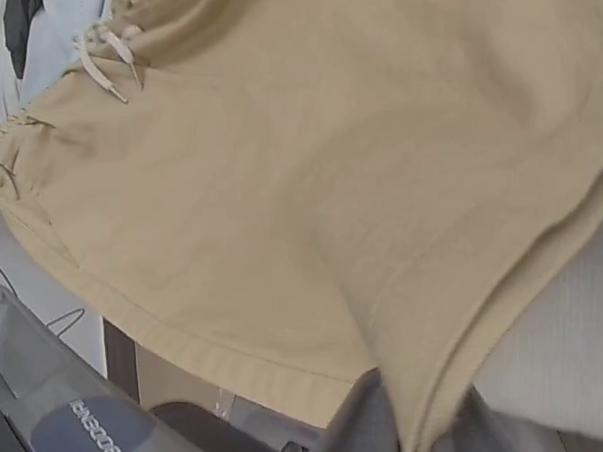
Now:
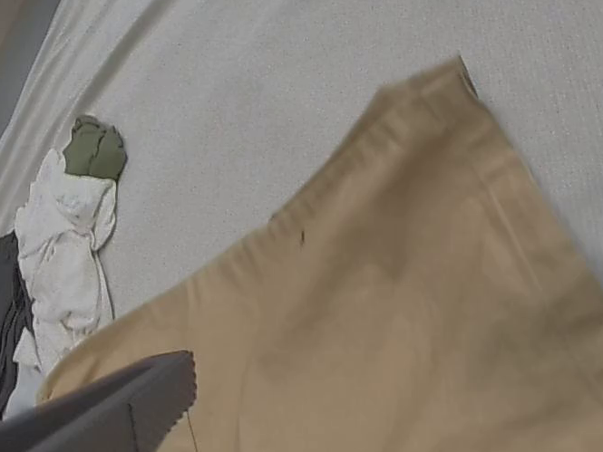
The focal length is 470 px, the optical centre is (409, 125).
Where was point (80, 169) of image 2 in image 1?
out of view
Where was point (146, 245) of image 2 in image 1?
out of view
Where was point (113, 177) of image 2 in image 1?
out of view
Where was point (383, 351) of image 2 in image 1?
out of view
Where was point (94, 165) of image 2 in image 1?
out of view
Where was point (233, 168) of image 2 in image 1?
out of view
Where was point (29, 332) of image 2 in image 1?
out of view
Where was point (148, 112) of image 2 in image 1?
out of view
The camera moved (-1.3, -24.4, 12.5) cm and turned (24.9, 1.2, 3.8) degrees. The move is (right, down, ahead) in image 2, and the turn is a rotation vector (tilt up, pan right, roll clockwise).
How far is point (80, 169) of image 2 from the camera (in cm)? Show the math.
In image 1: out of view, so can't triangulate
Estimated depth ≈ 44.3 cm
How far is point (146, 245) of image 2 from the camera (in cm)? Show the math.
In image 1: out of view, so can't triangulate
Estimated depth ≈ 37.6 cm
